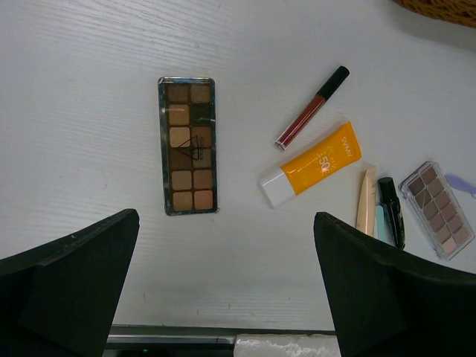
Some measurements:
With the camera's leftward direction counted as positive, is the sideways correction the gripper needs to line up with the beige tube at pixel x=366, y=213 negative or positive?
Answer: negative
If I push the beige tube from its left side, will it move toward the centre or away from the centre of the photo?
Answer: away from the centre
